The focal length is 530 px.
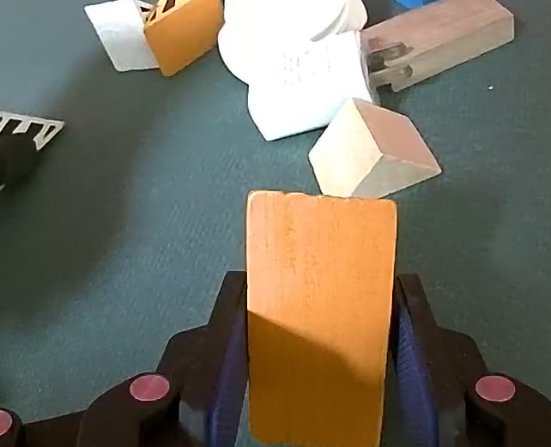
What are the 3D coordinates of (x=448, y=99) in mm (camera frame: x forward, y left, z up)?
(186, -64, 46)

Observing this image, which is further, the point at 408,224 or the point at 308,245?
the point at 408,224

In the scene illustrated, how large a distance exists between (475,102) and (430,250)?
0.216 ft

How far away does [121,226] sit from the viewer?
0.636ft

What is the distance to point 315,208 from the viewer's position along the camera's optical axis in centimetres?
10.1

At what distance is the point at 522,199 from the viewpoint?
0.153m

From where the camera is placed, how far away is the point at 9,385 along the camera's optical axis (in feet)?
0.537

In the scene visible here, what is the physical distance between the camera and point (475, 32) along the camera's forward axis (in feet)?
0.607

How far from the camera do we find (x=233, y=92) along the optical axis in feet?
0.729

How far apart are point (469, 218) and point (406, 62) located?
2.65 inches

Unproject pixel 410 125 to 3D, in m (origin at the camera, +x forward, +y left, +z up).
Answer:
(0.180, -0.047, 0.034)

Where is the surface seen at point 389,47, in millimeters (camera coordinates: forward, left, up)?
(184, -42, 64)

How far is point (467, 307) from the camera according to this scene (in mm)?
139

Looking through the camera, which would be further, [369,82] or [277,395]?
[369,82]

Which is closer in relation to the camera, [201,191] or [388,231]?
[388,231]

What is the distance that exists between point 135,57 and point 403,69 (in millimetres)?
134

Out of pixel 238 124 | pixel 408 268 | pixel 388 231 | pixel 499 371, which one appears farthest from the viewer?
pixel 238 124

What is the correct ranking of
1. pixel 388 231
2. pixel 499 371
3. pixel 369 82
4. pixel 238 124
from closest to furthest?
pixel 388 231, pixel 499 371, pixel 369 82, pixel 238 124

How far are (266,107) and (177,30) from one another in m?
0.079

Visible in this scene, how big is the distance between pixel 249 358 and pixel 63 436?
0.043 meters

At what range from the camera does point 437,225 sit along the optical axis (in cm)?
15.7

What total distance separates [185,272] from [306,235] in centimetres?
8.1

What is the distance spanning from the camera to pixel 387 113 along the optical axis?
176mm
